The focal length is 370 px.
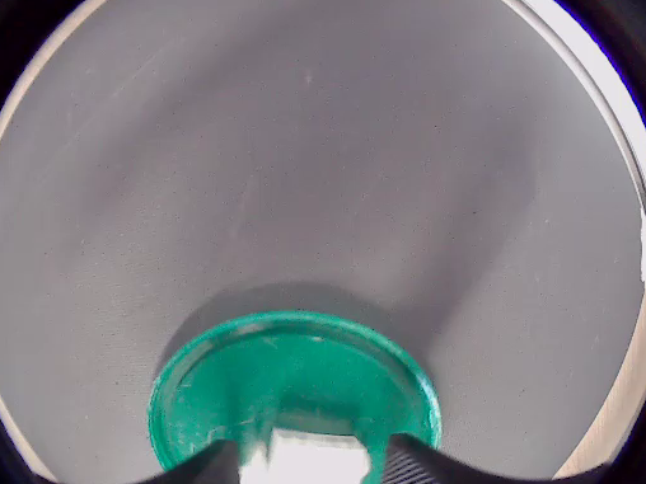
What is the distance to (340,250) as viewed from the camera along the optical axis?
0.09 metres

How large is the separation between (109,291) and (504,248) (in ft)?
0.38

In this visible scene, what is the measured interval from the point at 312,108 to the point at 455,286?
0.06 meters

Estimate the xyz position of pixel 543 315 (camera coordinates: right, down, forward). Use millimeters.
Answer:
(76, 24, 97)

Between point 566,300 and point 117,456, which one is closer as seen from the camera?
point 117,456

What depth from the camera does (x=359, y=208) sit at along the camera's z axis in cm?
9.1

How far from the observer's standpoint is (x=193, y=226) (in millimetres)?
87

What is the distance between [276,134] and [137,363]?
74mm

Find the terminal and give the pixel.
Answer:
(308,471)

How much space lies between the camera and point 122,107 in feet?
0.28

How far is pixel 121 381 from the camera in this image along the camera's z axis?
3.21 inches

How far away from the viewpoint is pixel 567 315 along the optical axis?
99 millimetres

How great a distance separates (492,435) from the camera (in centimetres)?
9.4

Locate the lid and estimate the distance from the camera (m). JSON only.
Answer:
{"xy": [295, 369], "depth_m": 0.085}

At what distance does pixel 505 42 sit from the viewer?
0.10 meters

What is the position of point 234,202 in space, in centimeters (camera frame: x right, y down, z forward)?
(-2.2, -1.0, 8.8)

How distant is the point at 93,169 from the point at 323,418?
0.326 feet
